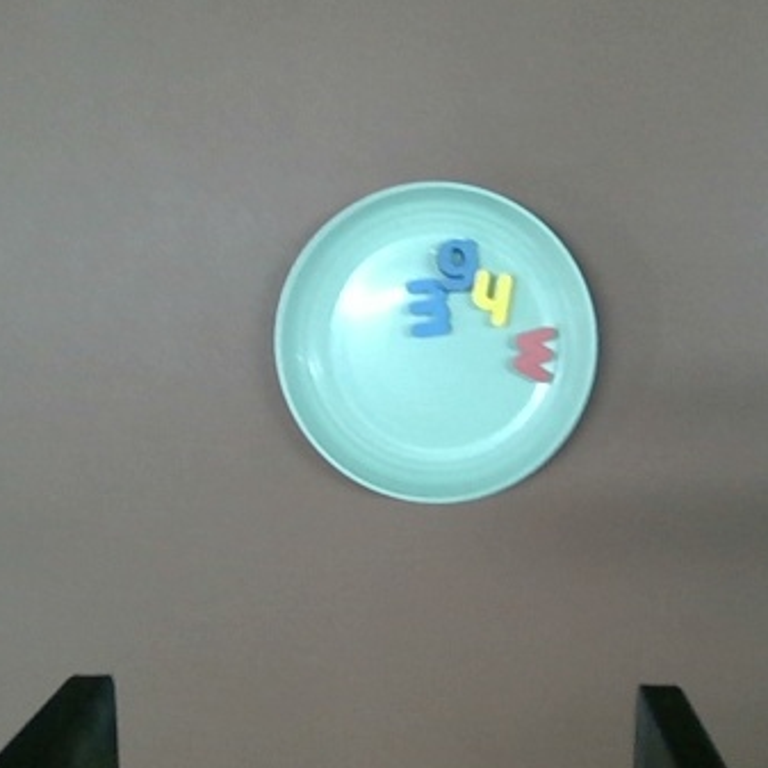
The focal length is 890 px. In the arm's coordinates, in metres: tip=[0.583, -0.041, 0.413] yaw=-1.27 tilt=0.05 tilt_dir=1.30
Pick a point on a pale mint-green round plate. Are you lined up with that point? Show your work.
Pale mint-green round plate: pixel (443, 418)
Going straight down, the gripper lands at: (447, 453)
Gap right in the image ≈ -0.002 m
Gap up in the image ≈ 0.023 m
Image right, in the arm's axes = (cos(yaw), sin(yaw)) = (cos(-1.27), sin(-1.27)) = (0.296, -0.955)
Image up, in the arm's axes = (-sin(yaw), cos(yaw)) = (0.955, 0.296)
Move = gap right × image right + gap up × image up = -0.002 × (0.296, -0.955) + 0.023 × (0.955, 0.296) = (0.021, 0.009) m
Goal = tip + move = (0.583, -0.041) + (0.021, 0.009) = (0.604, -0.032) m
Distance to move = √(0.021² + 0.009²) = 0.023 m
Lined up (within 0.02 m)? 0.023 ≥ 0.02, so no
